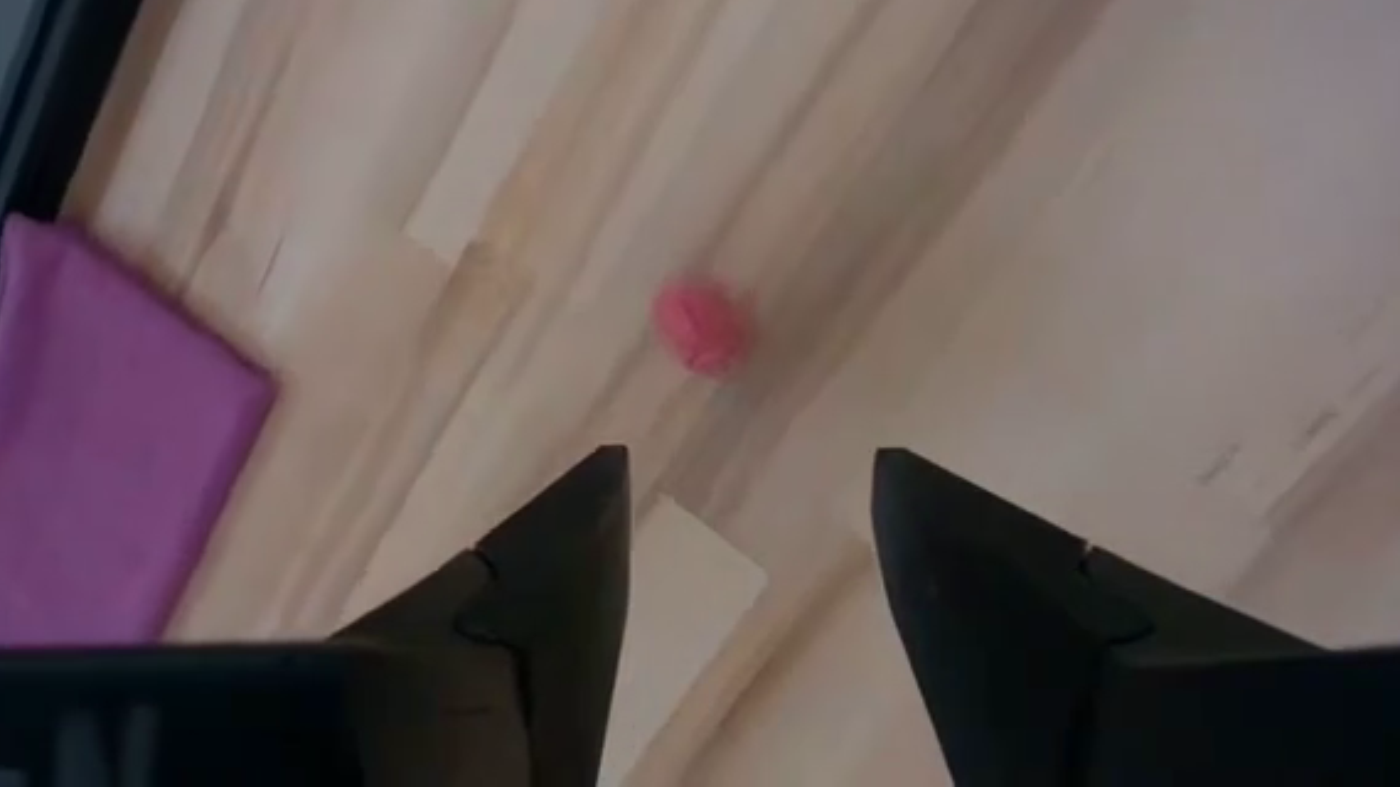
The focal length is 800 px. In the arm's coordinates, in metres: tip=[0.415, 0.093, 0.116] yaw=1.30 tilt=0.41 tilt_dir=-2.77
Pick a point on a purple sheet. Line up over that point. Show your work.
Purple sheet: pixel (35, 443)
Spot straight below the gripper: (827, 410)
Gap right in the image ≈ -0.295 m
Gap up in the image ≈ -0.019 m
Image right, in the arm's axes = (cos(yaw), sin(yaw)) = (cos(1.30), sin(1.30)) = (0.267, 0.964)
Image up, in the arm's axes = (-sin(yaw), cos(yaw)) = (-0.964, 0.267)
Move = gap right × image right + gap up × image up = -0.295 × (0.267, 0.964) + (-0.019) × (-0.964, 0.267) = (-0.060, -0.289) m
Goal = tip + move = (0.415, 0.093) + (-0.060, -0.289) = (0.355, -0.196) m
Length of the move = √((-0.060)² + (-0.289)²) = 0.295 m
Lined up before moving (within 0.02 m)? 0.295 ≥ 0.02, so no
